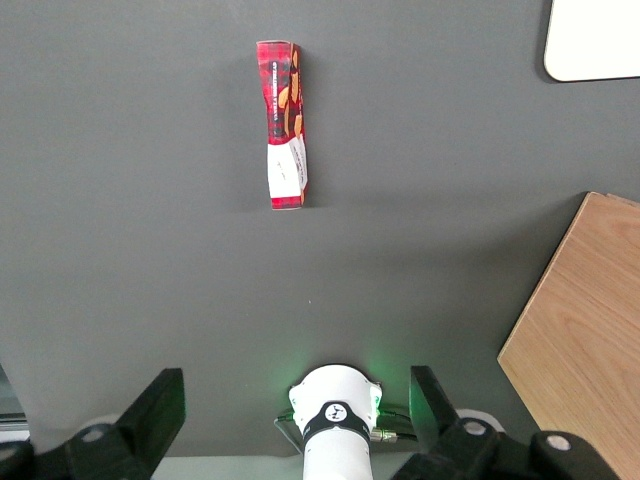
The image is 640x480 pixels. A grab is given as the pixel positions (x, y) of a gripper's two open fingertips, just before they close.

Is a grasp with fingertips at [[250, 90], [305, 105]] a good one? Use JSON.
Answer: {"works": true}

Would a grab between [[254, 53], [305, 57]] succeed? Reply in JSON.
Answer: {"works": false, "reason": "off_balance"}

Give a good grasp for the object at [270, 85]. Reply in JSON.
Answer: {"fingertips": [[248, 93], [307, 102]]}

